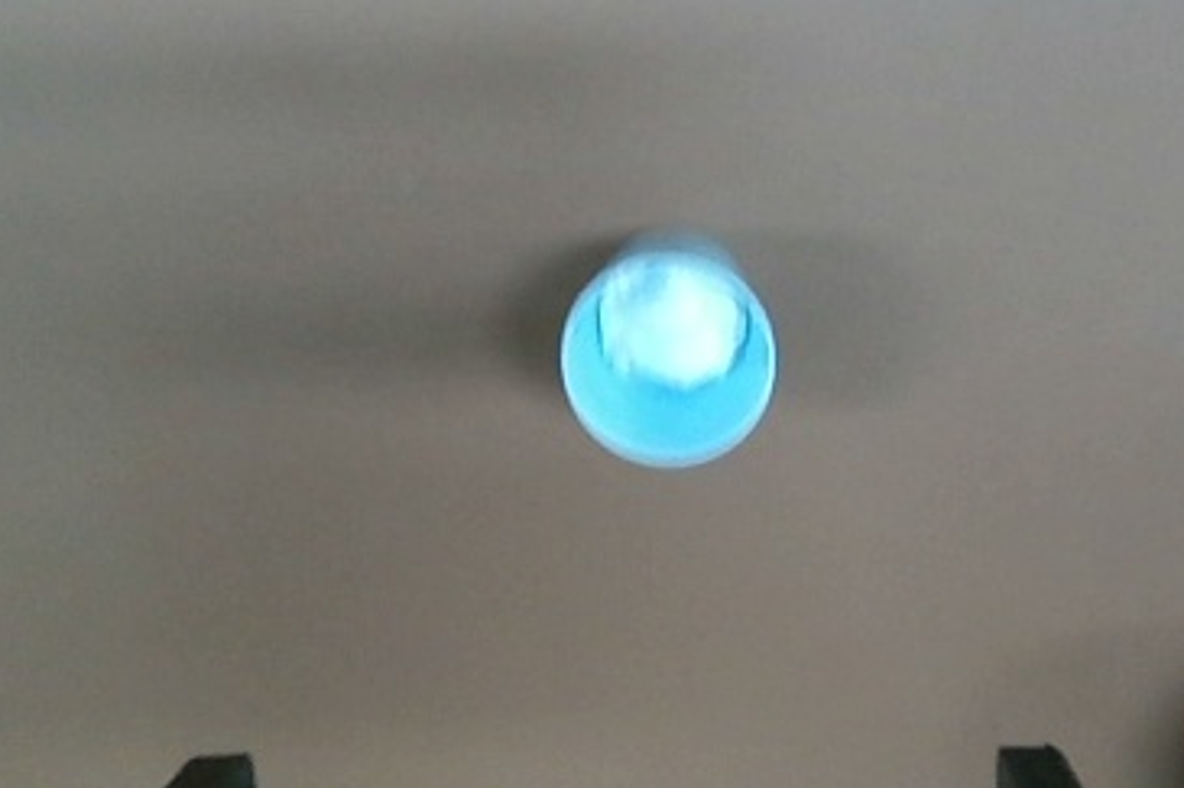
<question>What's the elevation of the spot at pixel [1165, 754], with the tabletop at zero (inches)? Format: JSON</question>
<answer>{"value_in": 0.0}</answer>
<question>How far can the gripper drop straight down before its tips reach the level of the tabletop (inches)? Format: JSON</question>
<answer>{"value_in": 14.2}</answer>
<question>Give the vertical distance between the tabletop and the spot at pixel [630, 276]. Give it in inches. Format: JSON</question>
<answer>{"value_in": 0.9}</answer>
